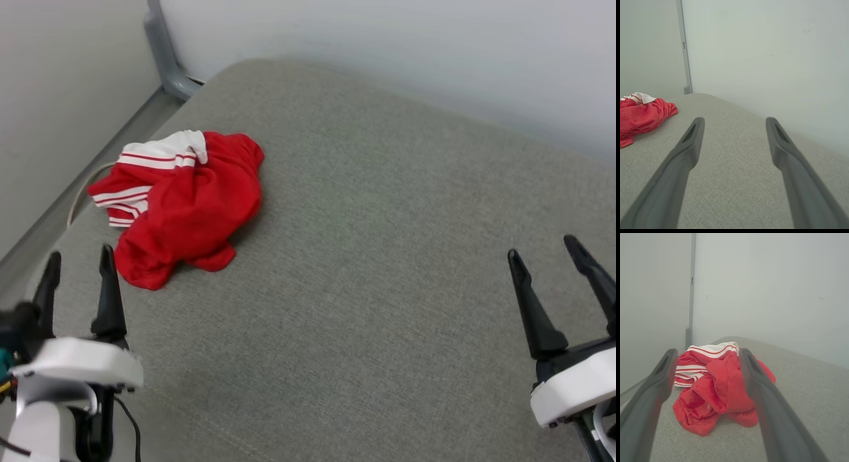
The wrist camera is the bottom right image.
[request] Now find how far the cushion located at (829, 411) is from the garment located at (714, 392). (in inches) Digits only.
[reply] 8.8
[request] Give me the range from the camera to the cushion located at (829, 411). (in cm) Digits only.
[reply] 31.2
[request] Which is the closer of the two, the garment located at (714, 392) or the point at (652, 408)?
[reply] point at (652, 408)
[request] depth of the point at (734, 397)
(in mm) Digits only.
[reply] 238
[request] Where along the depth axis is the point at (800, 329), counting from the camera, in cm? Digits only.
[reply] 69.1
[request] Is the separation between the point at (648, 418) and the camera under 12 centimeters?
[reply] Yes
